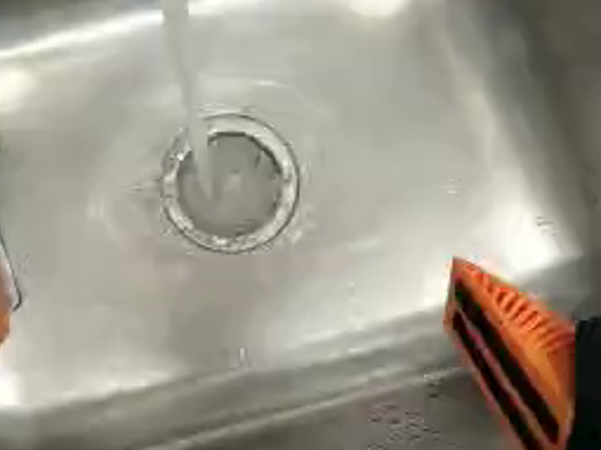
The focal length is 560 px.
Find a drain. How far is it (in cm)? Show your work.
Pixel: (253, 199)
Edge pixels: (161, 182), (298, 182)
Span in the image = 298 − 161 = 137 px
Physical span ≈ 11.0 cm
Distance = focal length × physical span ÷ span in the image = 560 × 11.0 ÷ 137 = 45.0 cm
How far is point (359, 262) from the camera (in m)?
0.44
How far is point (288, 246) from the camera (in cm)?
44.4
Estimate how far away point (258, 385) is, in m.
0.42
